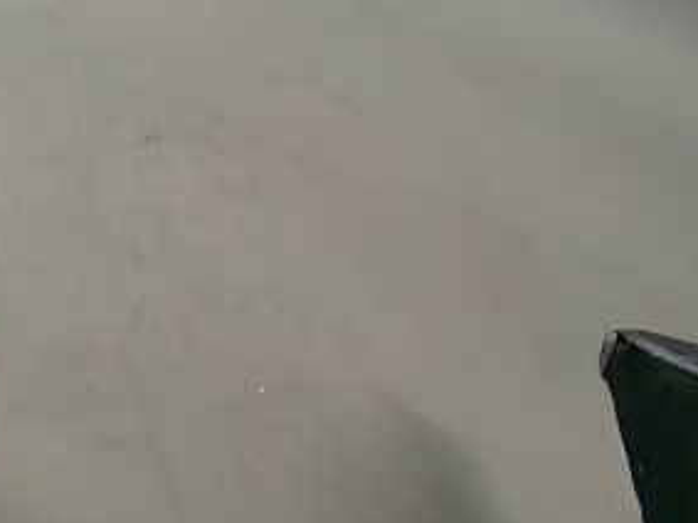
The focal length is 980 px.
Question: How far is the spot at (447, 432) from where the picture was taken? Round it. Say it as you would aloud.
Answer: twelve centimetres

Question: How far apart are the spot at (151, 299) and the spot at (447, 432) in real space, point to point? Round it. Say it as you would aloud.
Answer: four centimetres

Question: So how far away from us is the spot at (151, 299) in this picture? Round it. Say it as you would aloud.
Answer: thirteen centimetres

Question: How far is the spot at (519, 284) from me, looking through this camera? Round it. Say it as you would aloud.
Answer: fifteen centimetres

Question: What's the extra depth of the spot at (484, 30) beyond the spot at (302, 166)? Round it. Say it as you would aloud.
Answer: four centimetres

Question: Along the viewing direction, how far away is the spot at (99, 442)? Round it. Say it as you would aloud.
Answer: eleven centimetres

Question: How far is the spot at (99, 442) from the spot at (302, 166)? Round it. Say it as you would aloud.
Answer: six centimetres

